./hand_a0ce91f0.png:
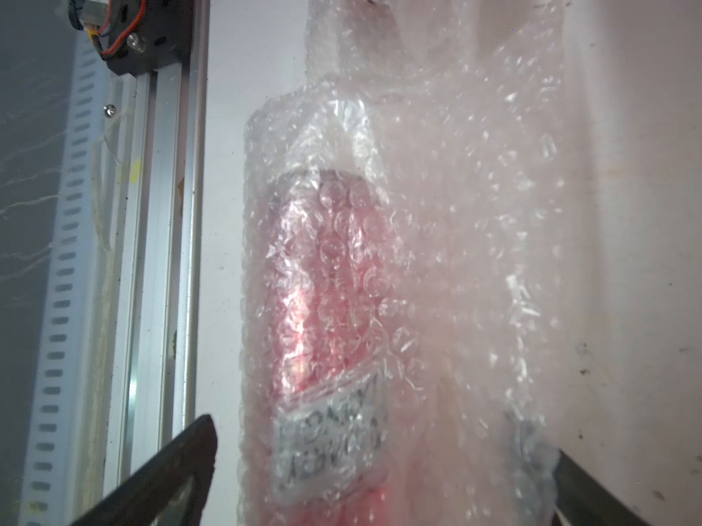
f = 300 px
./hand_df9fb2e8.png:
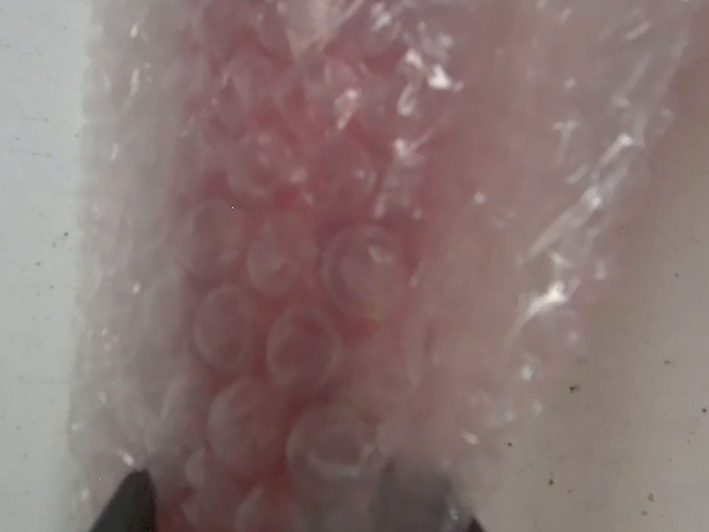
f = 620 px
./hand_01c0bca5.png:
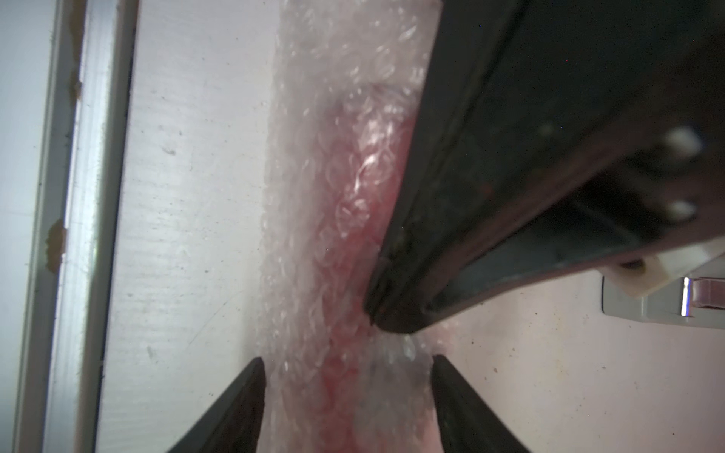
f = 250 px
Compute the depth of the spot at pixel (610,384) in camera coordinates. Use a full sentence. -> From the lens, the spot at pixel (610,384) is about 23.3 centimetres away.
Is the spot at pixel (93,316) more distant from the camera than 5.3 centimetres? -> yes
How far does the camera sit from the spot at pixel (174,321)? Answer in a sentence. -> The distance between the camera and the spot at pixel (174,321) comes out to 11.3 centimetres.
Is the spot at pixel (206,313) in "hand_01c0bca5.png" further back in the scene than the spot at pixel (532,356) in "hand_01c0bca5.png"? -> no
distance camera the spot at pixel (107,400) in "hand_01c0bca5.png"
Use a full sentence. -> From where the picture was taken, the spot at pixel (107,400) in "hand_01c0bca5.png" is about 10.6 centimetres away.
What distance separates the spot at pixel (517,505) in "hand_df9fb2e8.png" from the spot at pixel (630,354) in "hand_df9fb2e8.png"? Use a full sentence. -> The straight-line distance between the spot at pixel (517,505) in "hand_df9fb2e8.png" and the spot at pixel (630,354) in "hand_df9fb2e8.png" is 5.5 centimetres.
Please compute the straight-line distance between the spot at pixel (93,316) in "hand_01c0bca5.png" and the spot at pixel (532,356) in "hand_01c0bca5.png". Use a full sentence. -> As the crow flies, the spot at pixel (93,316) in "hand_01c0bca5.png" to the spot at pixel (532,356) in "hand_01c0bca5.png" is 26.7 centimetres.
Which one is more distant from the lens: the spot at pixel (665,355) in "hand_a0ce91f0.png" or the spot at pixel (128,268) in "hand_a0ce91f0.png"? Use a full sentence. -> Of the spot at pixel (665,355) in "hand_a0ce91f0.png" and the spot at pixel (128,268) in "hand_a0ce91f0.png", the more remote from the camera is the spot at pixel (128,268) in "hand_a0ce91f0.png".
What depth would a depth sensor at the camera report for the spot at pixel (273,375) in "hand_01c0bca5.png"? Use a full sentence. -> The distance between the lens and the spot at pixel (273,375) in "hand_01c0bca5.png" is 12.2 centimetres.
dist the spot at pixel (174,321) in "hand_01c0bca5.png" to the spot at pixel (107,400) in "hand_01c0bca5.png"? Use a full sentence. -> Taking depth into account, the spot at pixel (174,321) in "hand_01c0bca5.png" and the spot at pixel (107,400) in "hand_01c0bca5.png" are 3.8 centimetres apart.
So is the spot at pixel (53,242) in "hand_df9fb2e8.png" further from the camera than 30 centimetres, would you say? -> no
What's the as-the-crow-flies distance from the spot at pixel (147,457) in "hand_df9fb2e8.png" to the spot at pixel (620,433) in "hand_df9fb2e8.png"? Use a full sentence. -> The spot at pixel (147,457) in "hand_df9fb2e8.png" and the spot at pixel (620,433) in "hand_df9fb2e8.png" sit about 15.8 centimetres from each other.
